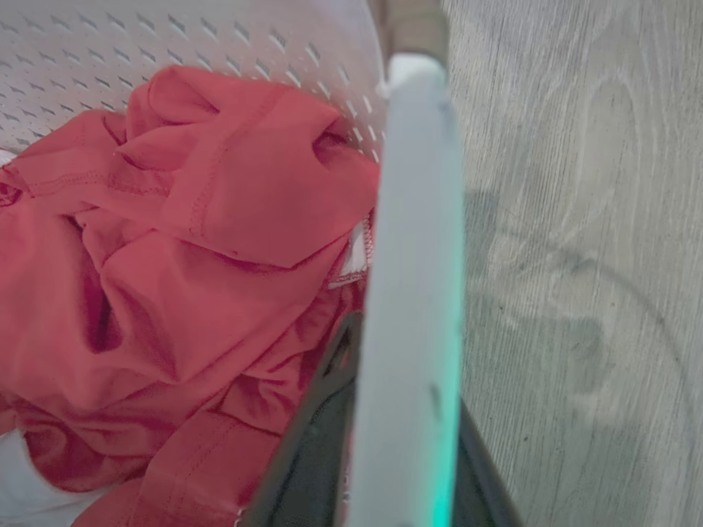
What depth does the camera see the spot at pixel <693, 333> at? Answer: Approx. 19.5 cm.
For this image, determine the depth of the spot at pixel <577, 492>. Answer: Approx. 20.5 cm.
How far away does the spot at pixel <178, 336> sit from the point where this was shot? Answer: Approx. 14.7 cm.
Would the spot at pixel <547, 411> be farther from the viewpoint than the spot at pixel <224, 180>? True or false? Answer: True.
